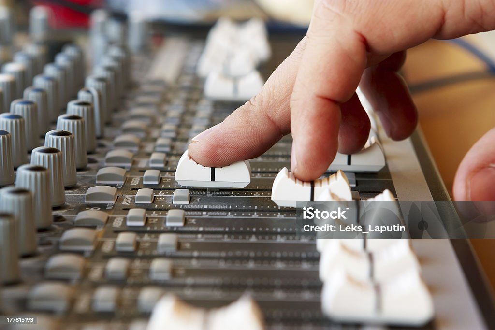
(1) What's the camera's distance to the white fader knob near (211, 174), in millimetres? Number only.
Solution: 306
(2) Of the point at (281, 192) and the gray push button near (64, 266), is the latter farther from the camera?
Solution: No.
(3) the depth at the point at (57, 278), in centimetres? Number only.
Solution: 24.6
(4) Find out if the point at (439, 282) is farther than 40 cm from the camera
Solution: No.
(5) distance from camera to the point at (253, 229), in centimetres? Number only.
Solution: 27.6
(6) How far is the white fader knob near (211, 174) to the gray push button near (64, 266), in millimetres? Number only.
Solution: 74
